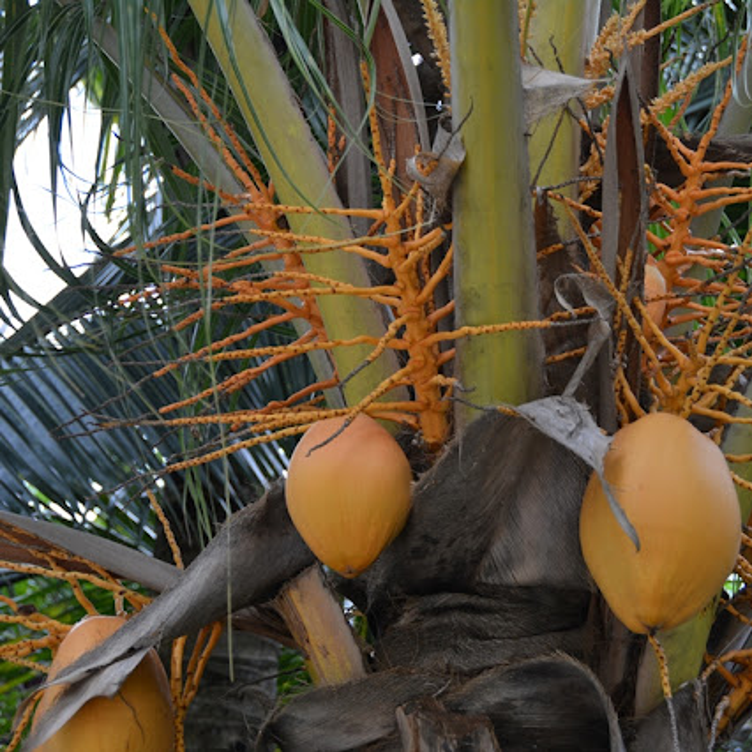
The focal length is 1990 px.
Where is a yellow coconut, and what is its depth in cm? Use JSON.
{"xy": [662, 523], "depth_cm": 195.8}
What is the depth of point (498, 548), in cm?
227.0
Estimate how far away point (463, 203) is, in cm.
211.9
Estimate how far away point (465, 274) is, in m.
2.139
